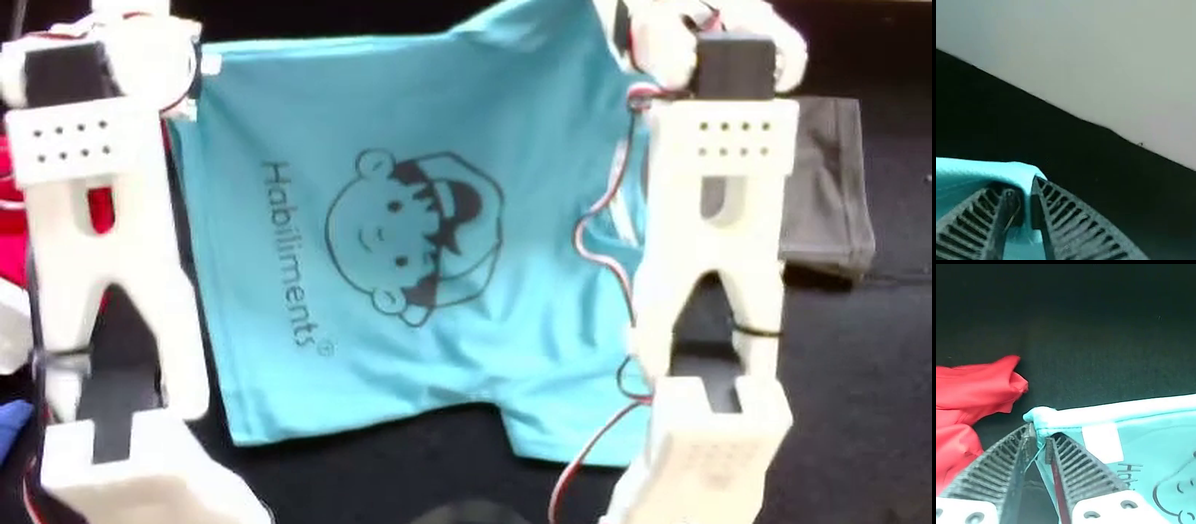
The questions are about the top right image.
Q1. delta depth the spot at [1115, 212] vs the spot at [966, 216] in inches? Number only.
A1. 11.4

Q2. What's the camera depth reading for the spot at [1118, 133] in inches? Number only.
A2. 18.7

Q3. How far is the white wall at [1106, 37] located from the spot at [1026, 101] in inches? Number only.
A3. 4.8

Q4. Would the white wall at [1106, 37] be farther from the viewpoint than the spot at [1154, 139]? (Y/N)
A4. N

